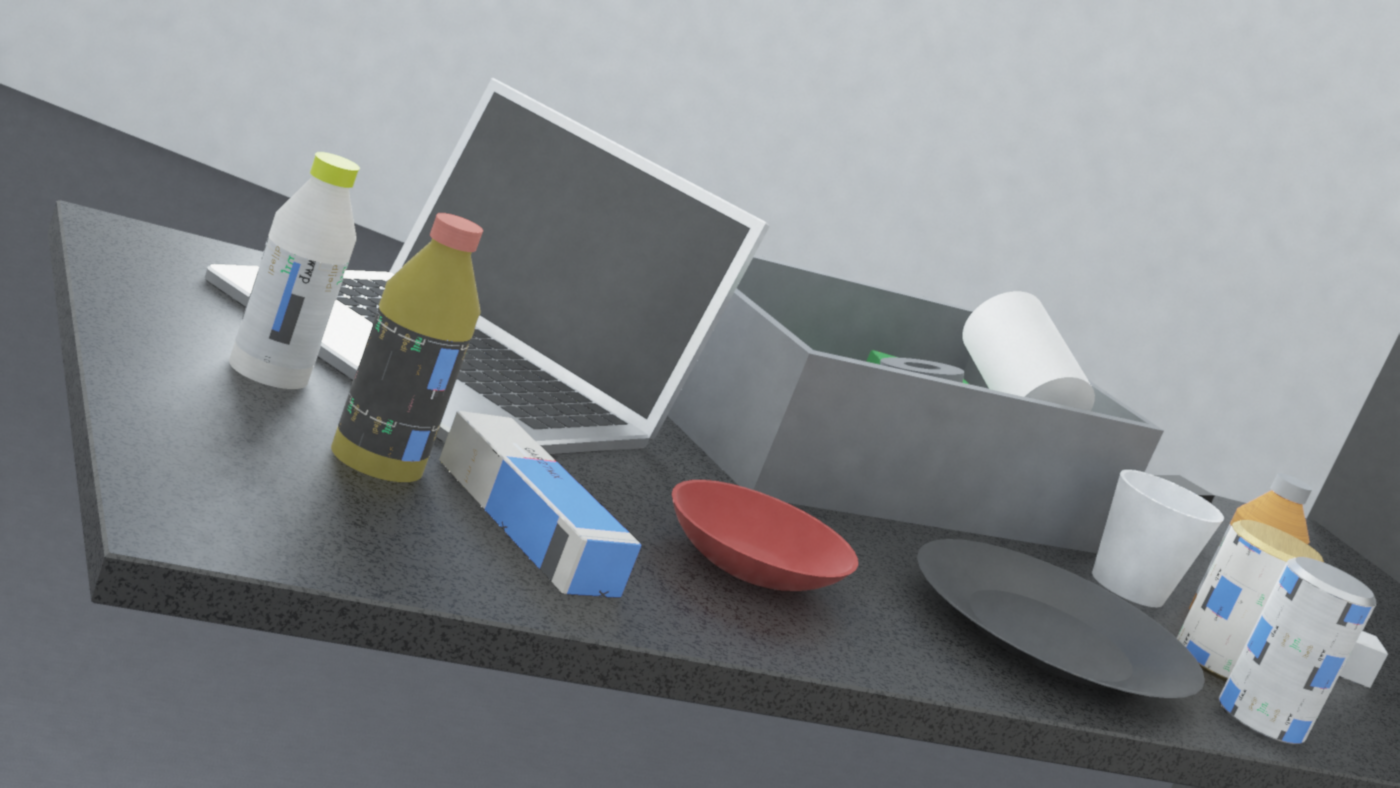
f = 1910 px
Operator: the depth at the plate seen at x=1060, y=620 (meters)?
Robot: 1.43 m
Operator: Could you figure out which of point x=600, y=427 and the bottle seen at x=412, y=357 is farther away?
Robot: point x=600, y=427
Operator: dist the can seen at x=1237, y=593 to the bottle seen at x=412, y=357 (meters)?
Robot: 0.66 m
